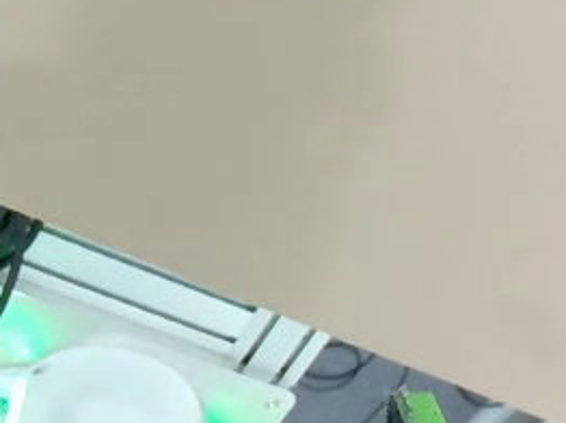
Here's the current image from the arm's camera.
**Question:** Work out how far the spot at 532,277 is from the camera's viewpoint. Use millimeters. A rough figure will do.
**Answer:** 368 mm

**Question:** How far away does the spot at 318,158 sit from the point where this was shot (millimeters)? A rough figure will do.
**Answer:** 324 mm

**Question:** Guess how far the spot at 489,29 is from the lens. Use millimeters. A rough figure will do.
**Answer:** 305 mm

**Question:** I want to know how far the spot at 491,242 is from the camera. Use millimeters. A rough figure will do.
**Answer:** 355 mm

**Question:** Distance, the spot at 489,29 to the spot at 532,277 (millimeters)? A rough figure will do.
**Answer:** 127 mm

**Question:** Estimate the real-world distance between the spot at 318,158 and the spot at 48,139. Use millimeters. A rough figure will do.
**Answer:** 110 mm

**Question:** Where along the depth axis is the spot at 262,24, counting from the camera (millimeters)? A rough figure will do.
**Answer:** 293 mm

